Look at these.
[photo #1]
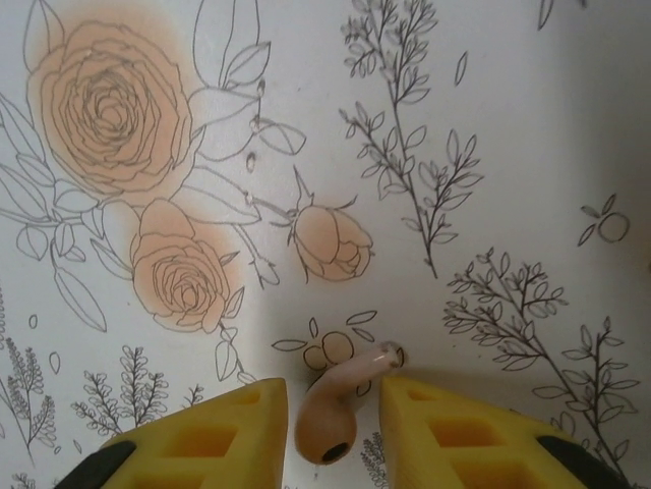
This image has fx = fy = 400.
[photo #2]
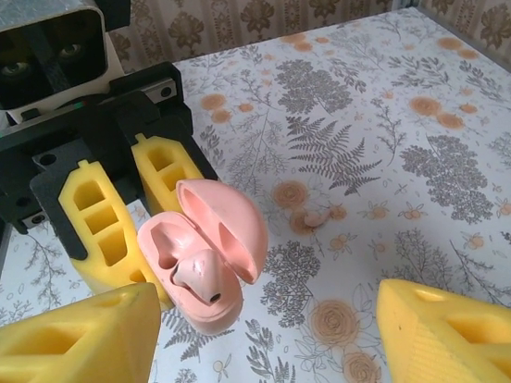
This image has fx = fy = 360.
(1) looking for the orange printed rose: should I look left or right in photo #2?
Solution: right
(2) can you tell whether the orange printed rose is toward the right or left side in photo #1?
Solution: left
